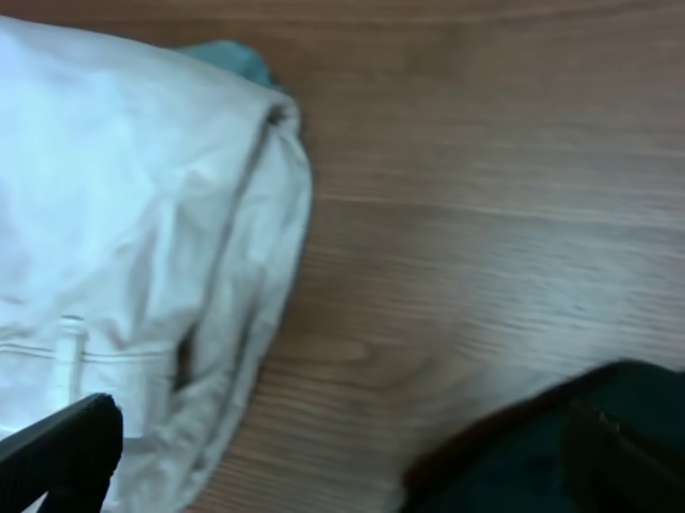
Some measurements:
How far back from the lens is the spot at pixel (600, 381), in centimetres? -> 25.5 centimetres
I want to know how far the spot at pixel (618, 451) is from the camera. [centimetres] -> 7.7 centimetres
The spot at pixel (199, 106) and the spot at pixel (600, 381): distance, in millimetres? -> 261 millimetres
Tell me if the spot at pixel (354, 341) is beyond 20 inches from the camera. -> no
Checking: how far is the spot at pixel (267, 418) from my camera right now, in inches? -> 11.5 inches
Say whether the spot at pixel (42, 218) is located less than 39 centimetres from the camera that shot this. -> yes
